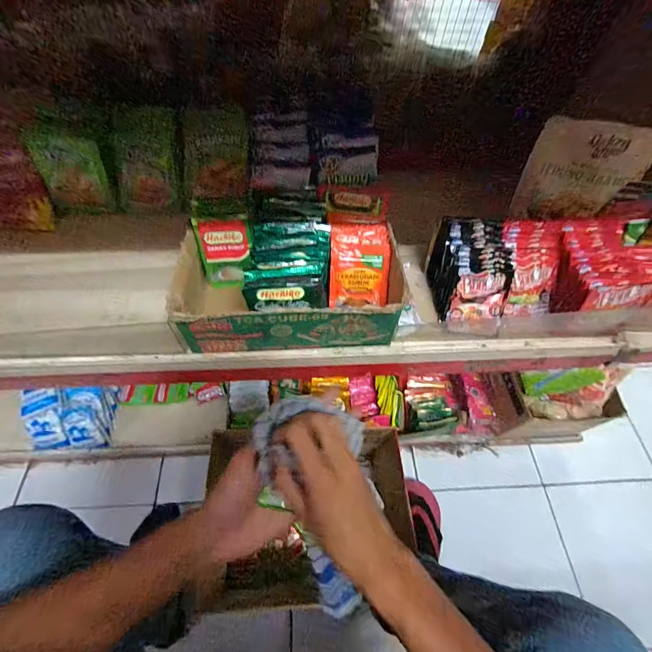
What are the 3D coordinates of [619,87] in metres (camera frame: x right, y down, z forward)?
(0.409, -0.332, 0.495)

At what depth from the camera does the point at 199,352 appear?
430 mm

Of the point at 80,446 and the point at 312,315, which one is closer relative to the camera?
the point at 312,315

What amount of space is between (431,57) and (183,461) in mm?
930

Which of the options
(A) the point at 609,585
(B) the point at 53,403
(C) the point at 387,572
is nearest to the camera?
(C) the point at 387,572

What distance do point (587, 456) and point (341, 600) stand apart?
0.873 metres

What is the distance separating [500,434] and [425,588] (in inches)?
22.15

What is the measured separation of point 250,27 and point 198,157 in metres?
0.189

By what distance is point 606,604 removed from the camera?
868 mm

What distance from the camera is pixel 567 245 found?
1.480 feet

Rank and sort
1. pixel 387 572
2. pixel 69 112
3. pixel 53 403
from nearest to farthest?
pixel 387 572 → pixel 69 112 → pixel 53 403

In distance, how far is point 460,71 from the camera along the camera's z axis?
0.552 metres

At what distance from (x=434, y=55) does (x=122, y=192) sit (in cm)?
51.9

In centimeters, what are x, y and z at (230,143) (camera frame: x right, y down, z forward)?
(-14.9, -28.5, 54.6)

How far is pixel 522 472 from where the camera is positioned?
890 millimetres

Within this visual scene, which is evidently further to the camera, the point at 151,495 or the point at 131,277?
the point at 151,495

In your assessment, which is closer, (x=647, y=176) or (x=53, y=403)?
(x=647, y=176)

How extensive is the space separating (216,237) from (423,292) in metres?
0.289

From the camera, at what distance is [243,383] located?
2.494ft

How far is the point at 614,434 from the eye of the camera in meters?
0.896

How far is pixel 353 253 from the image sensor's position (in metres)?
0.433

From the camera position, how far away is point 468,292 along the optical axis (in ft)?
1.476

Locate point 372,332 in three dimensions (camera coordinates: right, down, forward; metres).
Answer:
(0.055, 0.008, 0.417)
